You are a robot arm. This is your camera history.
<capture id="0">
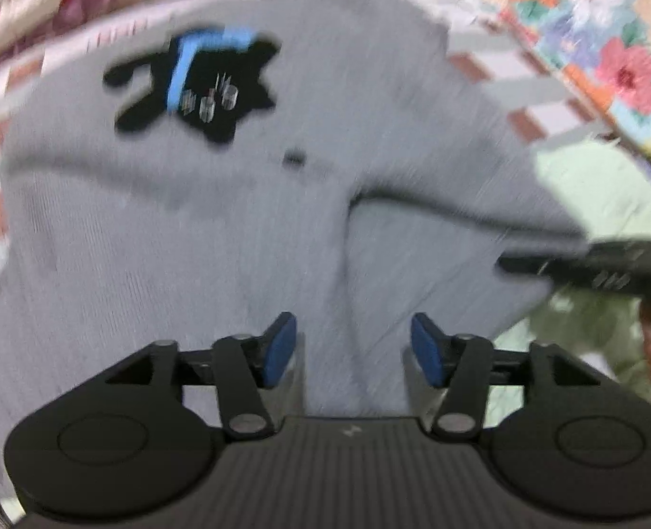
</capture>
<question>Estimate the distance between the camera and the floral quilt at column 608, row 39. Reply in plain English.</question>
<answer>The depth is 40.8 cm.</answer>
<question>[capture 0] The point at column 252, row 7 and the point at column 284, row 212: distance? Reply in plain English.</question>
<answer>Looks like 37.1 cm.</answer>
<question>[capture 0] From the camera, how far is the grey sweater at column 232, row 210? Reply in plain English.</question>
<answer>It's about 24.6 cm away.</answer>
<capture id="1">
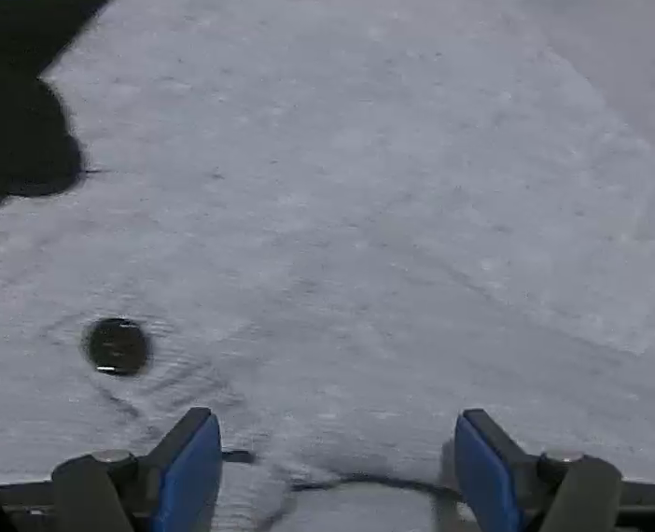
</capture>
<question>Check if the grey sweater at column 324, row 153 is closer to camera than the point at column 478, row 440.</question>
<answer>no</answer>
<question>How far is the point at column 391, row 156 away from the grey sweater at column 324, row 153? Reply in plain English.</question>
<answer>Roughly 2.3 cm.</answer>
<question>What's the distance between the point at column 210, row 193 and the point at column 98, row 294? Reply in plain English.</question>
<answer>About 4.6 cm, straight-line.</answer>
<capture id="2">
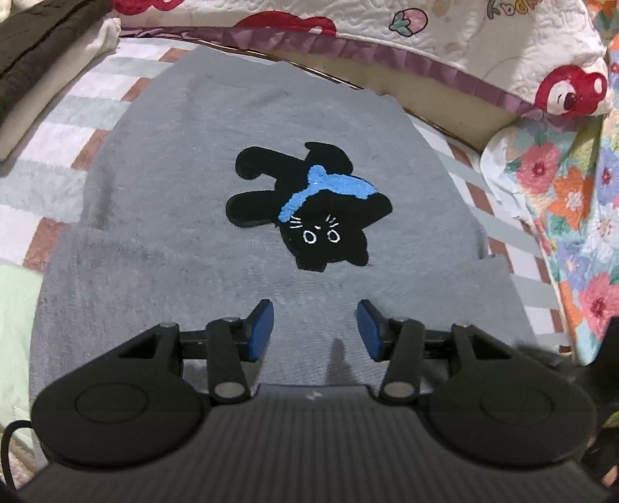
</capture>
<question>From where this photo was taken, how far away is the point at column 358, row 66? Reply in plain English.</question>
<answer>Roughly 51.3 cm.</answer>
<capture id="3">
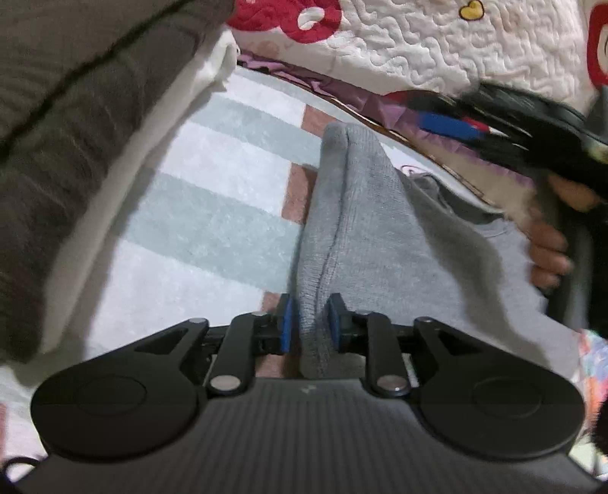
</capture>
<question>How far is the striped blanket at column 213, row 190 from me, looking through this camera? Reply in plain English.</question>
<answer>About 21.9 cm.</answer>
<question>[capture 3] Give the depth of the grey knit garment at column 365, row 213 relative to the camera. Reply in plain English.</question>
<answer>It's 19.1 cm away.</answer>
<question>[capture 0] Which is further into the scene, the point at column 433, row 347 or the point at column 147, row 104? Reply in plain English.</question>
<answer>Looks like the point at column 147, row 104.</answer>
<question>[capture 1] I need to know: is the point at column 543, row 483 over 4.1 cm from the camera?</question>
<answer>yes</answer>
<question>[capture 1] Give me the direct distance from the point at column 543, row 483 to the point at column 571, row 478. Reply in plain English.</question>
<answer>They're about 0.8 cm apart.</answer>
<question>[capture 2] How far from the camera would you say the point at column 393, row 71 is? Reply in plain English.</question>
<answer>About 51.4 cm.</answer>
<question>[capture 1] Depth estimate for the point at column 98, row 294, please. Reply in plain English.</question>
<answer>17.2 cm.</answer>
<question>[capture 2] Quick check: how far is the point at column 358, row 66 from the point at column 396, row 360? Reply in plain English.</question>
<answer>About 59.2 cm, straight-line.</answer>
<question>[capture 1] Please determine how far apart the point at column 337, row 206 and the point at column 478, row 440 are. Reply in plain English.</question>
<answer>~10.1 cm</answer>
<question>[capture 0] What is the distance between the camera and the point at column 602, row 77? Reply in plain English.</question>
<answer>Maybe 43.8 cm.</answer>
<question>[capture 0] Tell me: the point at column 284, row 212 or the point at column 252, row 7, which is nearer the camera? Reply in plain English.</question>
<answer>Should be the point at column 284, row 212.</answer>
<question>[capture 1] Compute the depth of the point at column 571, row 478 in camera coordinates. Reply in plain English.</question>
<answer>9.2 cm.</answer>
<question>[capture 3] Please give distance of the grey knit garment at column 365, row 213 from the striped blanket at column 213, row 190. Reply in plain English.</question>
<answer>The distance is about 12.0 cm.</answer>
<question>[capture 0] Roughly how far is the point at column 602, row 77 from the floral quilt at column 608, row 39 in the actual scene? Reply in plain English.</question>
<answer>Best guess: 9.1 cm.</answer>
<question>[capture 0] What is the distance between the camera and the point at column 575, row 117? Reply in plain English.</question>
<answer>It's 42.9 cm away.</answer>
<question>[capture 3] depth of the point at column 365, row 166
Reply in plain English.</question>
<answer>Close to 21.0 cm.</answer>
